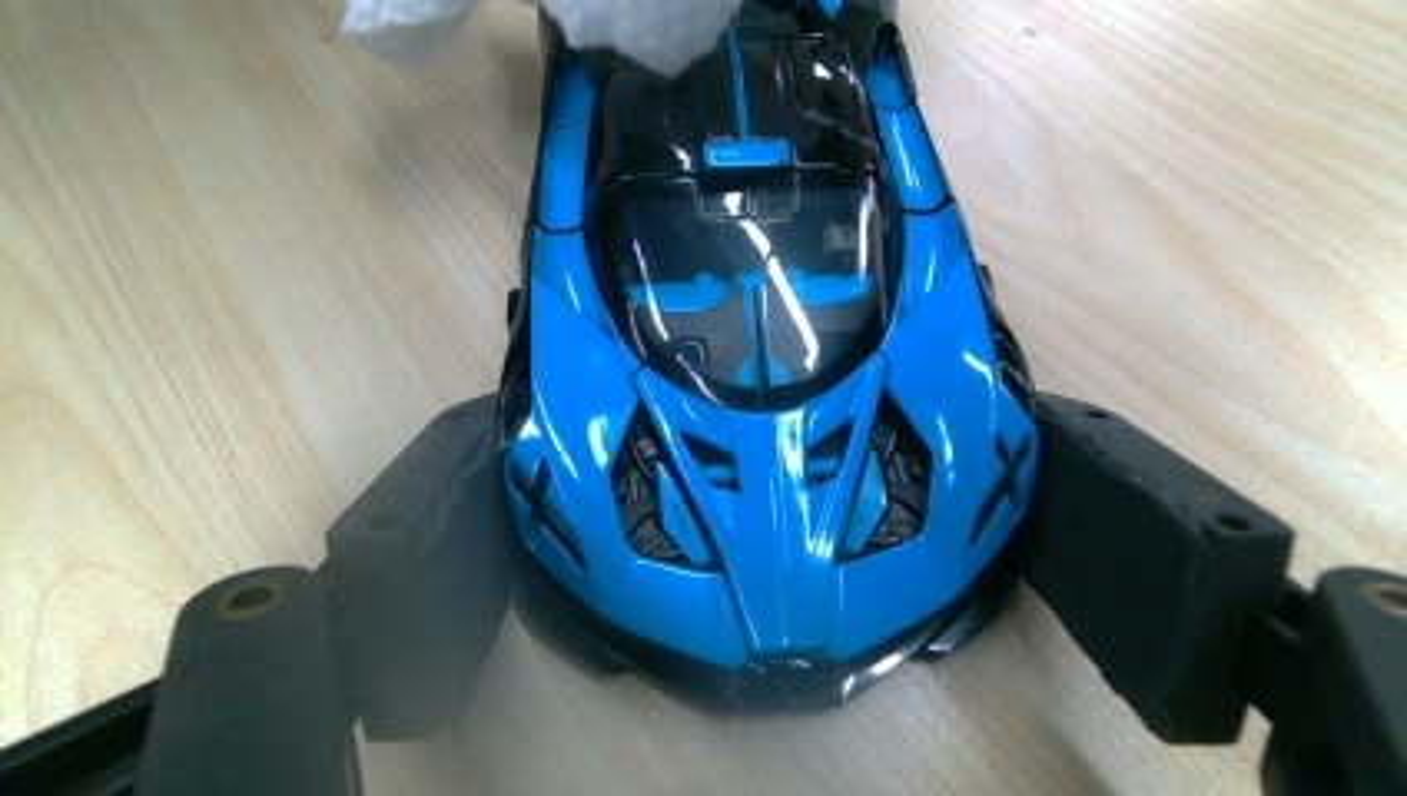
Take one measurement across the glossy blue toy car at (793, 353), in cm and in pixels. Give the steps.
True size ≈ 5.9 cm
Edges: (509, 353), (1020, 353)
Size in the image = 1020 - 509 = 511 px
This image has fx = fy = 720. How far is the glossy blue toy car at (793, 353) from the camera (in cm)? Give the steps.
Depth = focal length * true size / size in the image = 720 * 5.9 / 511 = 8.3 cm
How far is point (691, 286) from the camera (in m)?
0.084
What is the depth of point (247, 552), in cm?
10.4
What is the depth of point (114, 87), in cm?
15.8
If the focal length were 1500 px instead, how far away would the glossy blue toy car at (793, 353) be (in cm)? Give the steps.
Depth = focal length * true size / size in the image = 1500 * 5.9 / 511 = 17.3 cm
